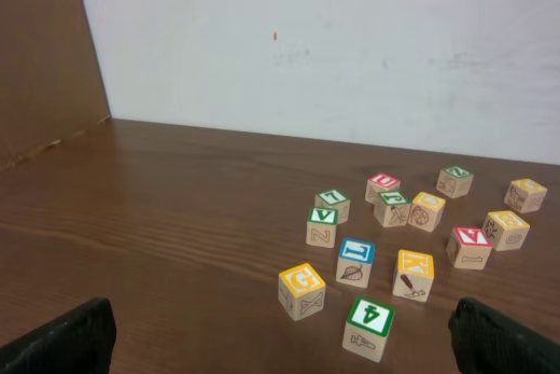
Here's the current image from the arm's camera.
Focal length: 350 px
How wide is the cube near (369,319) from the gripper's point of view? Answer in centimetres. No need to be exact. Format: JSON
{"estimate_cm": 3}
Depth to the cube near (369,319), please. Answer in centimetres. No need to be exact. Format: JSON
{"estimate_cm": 26}
